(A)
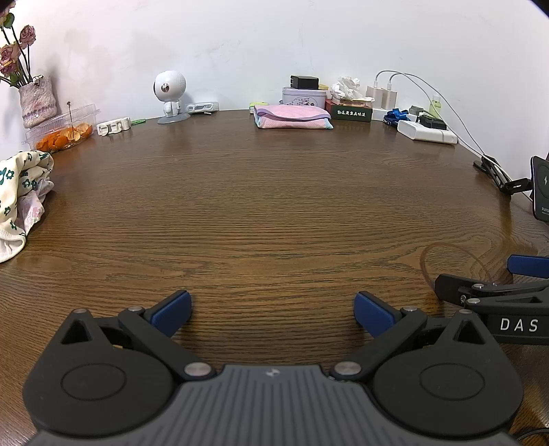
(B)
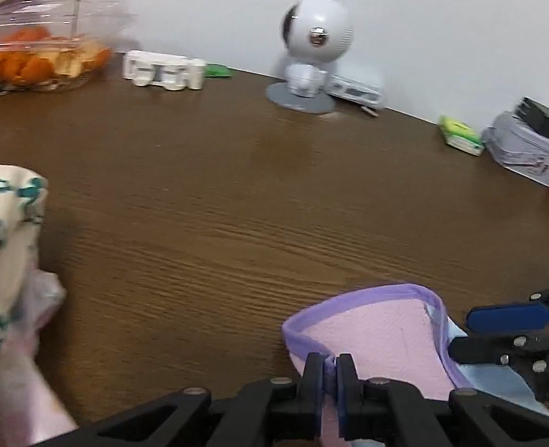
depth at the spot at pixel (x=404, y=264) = 27.8 cm
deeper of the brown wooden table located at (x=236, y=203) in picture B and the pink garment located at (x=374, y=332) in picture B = the brown wooden table
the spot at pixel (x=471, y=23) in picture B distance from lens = 43.1 cm
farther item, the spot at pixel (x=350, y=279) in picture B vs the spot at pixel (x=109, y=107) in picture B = the spot at pixel (x=109, y=107) in picture B
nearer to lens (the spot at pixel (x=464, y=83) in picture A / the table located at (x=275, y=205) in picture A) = the table located at (x=275, y=205) in picture A
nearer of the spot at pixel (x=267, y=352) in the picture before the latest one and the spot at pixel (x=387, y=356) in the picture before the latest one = the spot at pixel (x=387, y=356) in the picture before the latest one
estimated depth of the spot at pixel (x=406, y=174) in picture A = 31.4 cm
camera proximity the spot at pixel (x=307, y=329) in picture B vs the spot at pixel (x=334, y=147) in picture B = the spot at pixel (x=307, y=329) in picture B
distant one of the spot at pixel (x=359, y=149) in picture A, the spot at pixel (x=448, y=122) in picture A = the spot at pixel (x=448, y=122) in picture A
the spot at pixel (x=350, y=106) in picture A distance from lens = 52.7 cm
